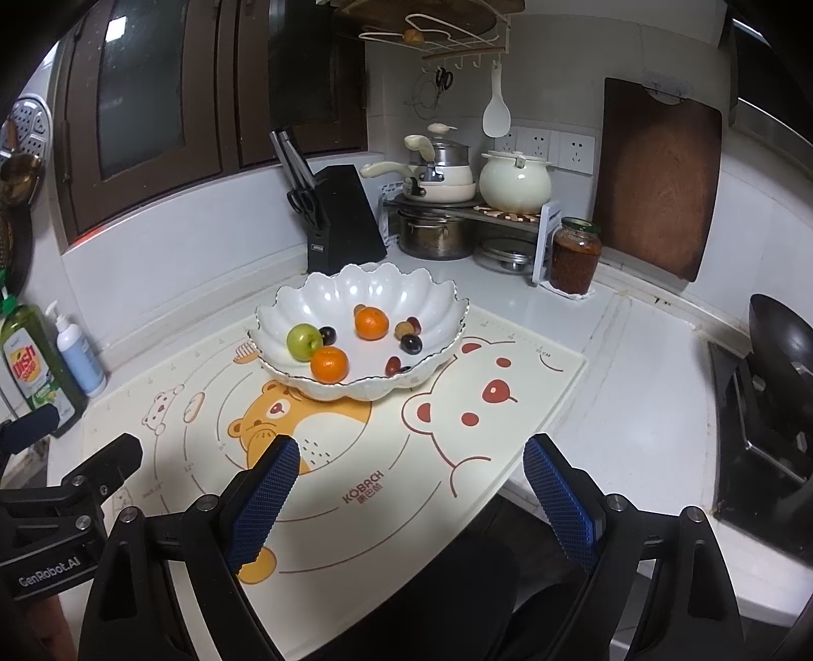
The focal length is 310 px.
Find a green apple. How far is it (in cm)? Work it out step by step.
Position in the image: (304, 342)
Opposite edges: (291, 356), (315, 327)
Size in the image = sqrt((315 - 291)^2 + (356 - 327)^2) = 38 px
Actual size ≈ 4.8 cm
Distance from the camera = focal length * actual size / size in the image = 310 * 4.8 / 38 = 39.2 cm
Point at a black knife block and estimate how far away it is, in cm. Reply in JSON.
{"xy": [346, 219], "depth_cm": 57.8}
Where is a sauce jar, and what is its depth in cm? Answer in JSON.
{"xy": [575, 257], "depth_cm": 51.9}
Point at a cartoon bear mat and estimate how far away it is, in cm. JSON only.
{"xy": [508, 427], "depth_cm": 32.1}
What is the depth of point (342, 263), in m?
0.62
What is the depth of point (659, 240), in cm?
46.8
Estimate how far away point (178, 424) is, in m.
0.32
